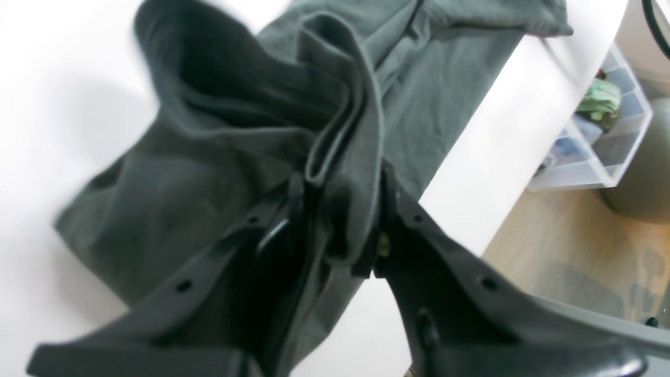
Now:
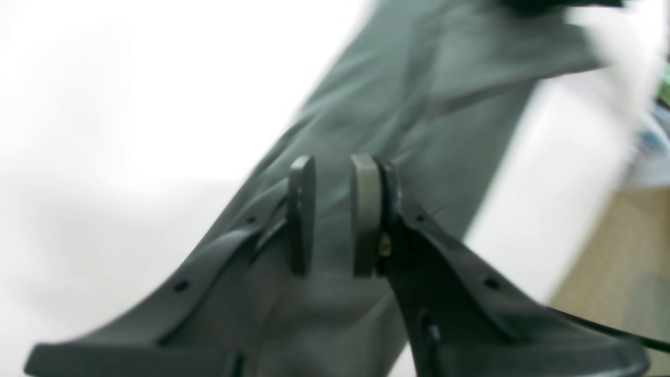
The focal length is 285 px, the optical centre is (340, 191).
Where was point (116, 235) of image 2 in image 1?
[46, 91]
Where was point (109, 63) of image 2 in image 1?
out of view
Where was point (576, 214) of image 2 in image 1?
[538, 161]
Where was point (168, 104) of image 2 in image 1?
out of view
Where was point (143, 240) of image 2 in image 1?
[84, 103]
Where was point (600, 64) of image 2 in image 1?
[567, 34]
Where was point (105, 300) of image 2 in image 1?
[23, 171]
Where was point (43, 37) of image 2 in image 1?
out of view
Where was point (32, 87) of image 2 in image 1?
out of view
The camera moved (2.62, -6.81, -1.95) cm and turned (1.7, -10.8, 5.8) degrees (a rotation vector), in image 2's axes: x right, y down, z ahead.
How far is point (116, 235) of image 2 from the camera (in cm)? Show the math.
Same point in image 1: (46, 91)
Lens distortion: too large to triangulate
Depth by eye ≈ 20.5 cm
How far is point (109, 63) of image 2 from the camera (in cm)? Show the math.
Same point in image 1: out of view, so can't triangulate
Depth by eye ≈ 21.6 cm
